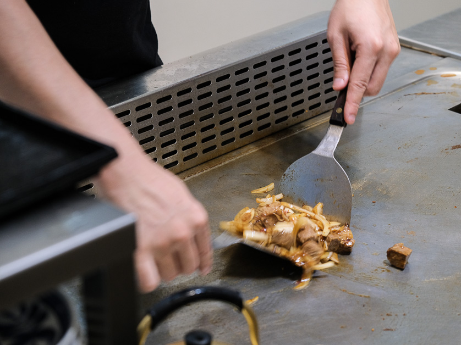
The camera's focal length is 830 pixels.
does the camera sit more than 2m from the metal spatula @ (322, 173)
Reply YES or NO. -> NO
I want to know how far the wooden spatula handle @ (339, 109) is from the camera. [meters] Roughly is fine. Leave out the unit. -> 1.3
Would you say the point at (435, 139) sits under 0.6m away from the camera? Reply YES or NO. -> NO
Which object has the greater depth, the point at (454, 271) or the perforated vent grille? -> perforated vent grille
Check whether the distance from the camera to the point at (284, 93) is below 3m. Reply YES or NO. -> YES
In three-dimensional space, how far apart are the perforated vent grille @ (233, 104) and the point at (284, 93)? [meters] Roughly is fine. Leave out the unit. -> 0.1
I need to know: is the point at (53, 99) over 0.48m from the camera? Reply YES or NO. -> YES
